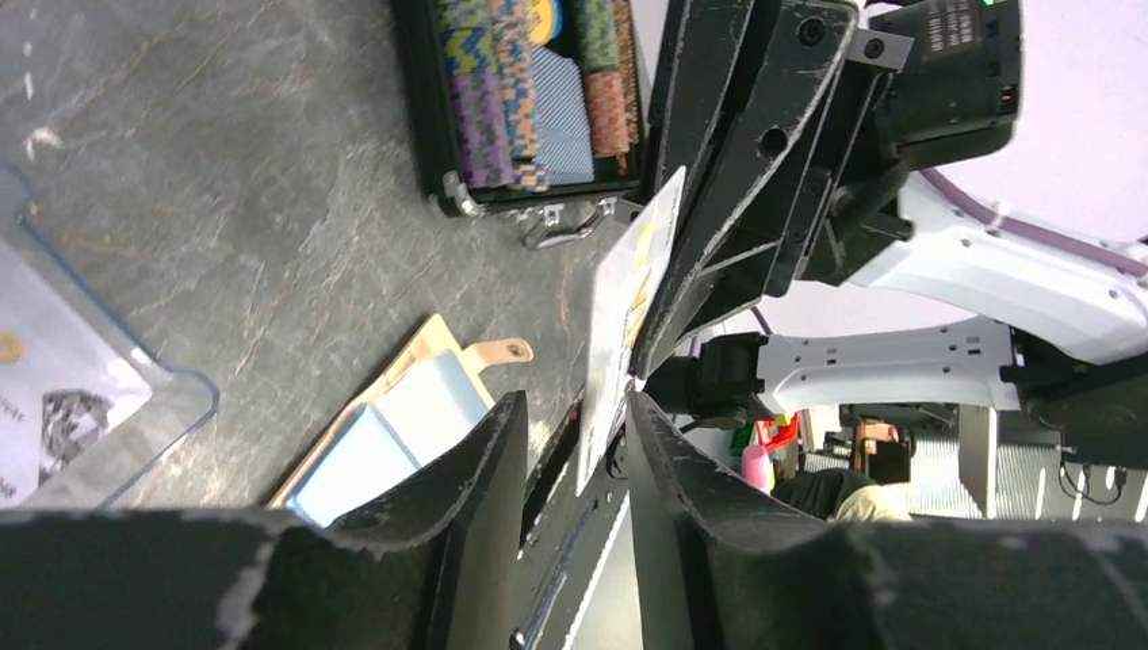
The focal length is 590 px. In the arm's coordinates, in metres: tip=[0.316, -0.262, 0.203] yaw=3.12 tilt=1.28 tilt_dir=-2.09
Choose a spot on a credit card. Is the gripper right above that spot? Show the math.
Credit card: at (626, 312)
Where the gripper would land: (196, 398)
Error right in the image ≈ 0.007 m
Error up in the image ≈ 0.023 m
Image right, in the arm's axes = (cos(yaw), sin(yaw)) = (cos(3.12), sin(3.12)) = (-1.000, 0.022)
Image up, in the arm's axes = (-sin(yaw), cos(yaw)) = (-0.022, -1.000)
Move = error right · image right + error up · image up = 0.007 · (-1.000, 0.022) + 0.023 · (-0.022, -1.000) = (-0.008, -0.023) m
Target = tip + move = (0.316, -0.262) + (-0.008, -0.023) = (0.308, -0.285) m
Distance to move = √((-0.008)² + (-0.023)²) = 0.024 m
Lined up (within 0.02 m)? 0.024 ≥ 0.02, so no
